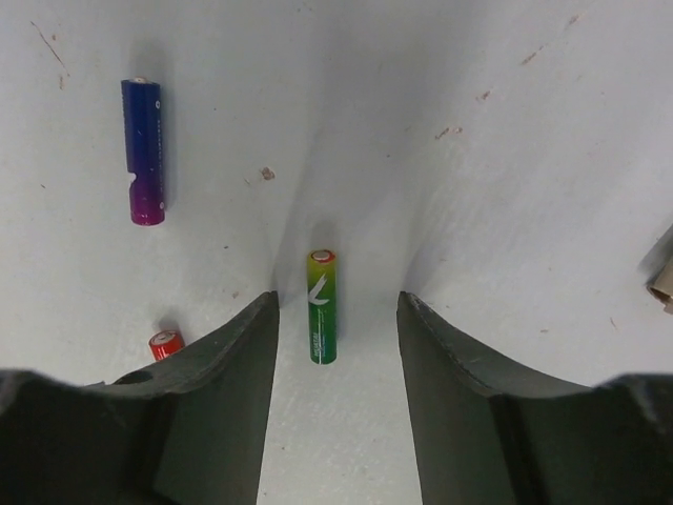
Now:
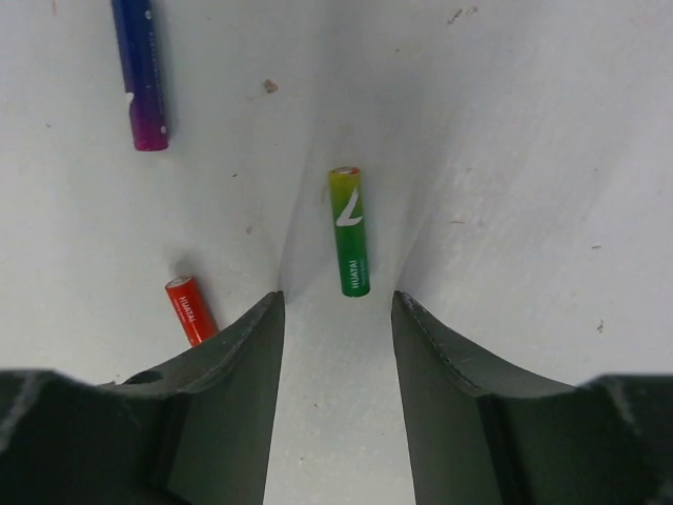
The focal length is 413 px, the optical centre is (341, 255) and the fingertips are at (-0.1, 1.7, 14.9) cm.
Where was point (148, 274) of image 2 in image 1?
[132, 326]
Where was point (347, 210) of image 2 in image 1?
[314, 292]
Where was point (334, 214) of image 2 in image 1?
[308, 289]
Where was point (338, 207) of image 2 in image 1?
[310, 286]
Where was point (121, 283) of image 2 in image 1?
[104, 333]
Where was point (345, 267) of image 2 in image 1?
[312, 338]
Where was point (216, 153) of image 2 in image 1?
[209, 228]
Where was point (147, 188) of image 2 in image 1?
[139, 254]
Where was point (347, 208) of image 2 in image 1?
[313, 290]
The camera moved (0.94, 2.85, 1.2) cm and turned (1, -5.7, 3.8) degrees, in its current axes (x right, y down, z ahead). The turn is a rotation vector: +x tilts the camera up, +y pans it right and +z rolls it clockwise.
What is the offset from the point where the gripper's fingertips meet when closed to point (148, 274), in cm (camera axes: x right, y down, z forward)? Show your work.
In image 1: (132, 326)
Lens distortion: small
Corrected for the turn = (132, 326) rotated by (-1, 5.7, -3.8) degrees = (186, 342)
Shift in y = 342 − 274 = 68 px
Pixels from centre = 342 − 255 = 87 px
Depth = (focal length × move down − pixels from centre × move ahead) ÷ shift = (413 × 2.85 − 87 × 1.2) ÷ 68 = (1177.05 − 104.4) ÷ 68 = 1072.65 ÷ 68 = 15.8 cm
Right of the camera = (x − centre x) × depth ÷ focal length = (148 − 341) × 15.8 ÷ 413 = -7.4 cm
Down from the camera = (y − centre y) × depth ÷ focal length = (274 − 255) × 15.8 ÷ 413 = 0.7 cm
Offset = (right, down, depth) − fingertips = (-7.4, 0.7, 15.8) − (-0.1, 1.7, 14.9) = (-7.3, -1.0, 0.9) cm
Between the fingers? no
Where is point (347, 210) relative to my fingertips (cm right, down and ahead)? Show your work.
In image 1: (314, 292)
Lens distortion: small
Corrected for the turn = (314, 292) rotated by (-1, 5.7, -3.8) degrees = (358, 300)
Shift in y = 300 − 210 = 90 px
Pixels from centre = 300 − 255 = 45 px
Depth = (focal length × move down − pixels from centre × move ahead) ÷ shift = (413 × 2.85 − 45 × 1.2) ÷ 90 = (1177.05 − 54) ÷ 90 = 1123.05 ÷ 90 = 12.5 cm
Right of the camera = (x − centre x) × depth ÷ focal length = (347 − 341) × 12.5 ÷ 413 = 0.2 cm
Down from the camera = (y − centre y) × depth ÷ focal length = (210 − 255) × 12.5 ÷ 413 = -1.4 cm
Offset = (right, down, depth) − fingertips = (0.2, -1.4, 12.5) − (-0.1, 1.7, 14.9) = (0.3, -3.1, -2.4) cm
Between the fingers? no
